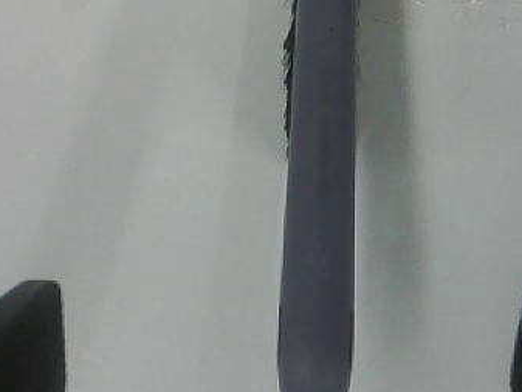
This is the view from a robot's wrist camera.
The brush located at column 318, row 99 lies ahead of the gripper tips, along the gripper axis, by 19 cm.
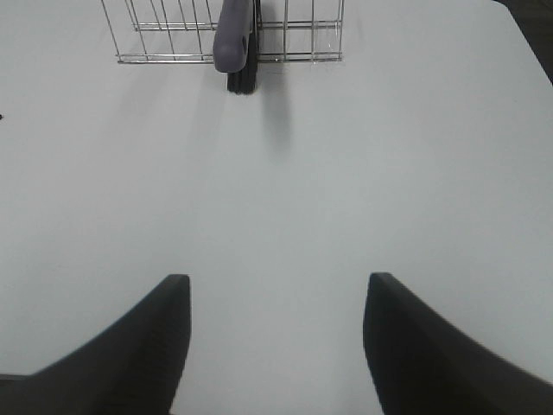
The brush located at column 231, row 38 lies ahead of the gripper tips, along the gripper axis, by 27 cm.
